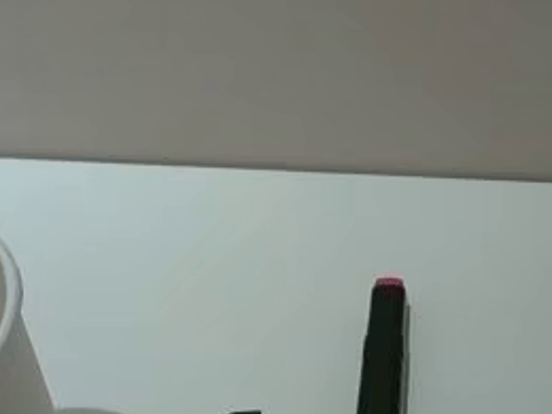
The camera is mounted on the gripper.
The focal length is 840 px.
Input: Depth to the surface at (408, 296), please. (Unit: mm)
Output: 339 millimeters.
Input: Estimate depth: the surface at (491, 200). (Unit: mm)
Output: 372 millimeters.
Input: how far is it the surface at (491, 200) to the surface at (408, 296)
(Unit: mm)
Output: 67 millimeters.
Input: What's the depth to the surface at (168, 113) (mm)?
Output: 400 millimeters.
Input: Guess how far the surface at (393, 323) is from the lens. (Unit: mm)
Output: 306 millimeters.
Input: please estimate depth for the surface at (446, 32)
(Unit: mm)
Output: 335 millimeters.
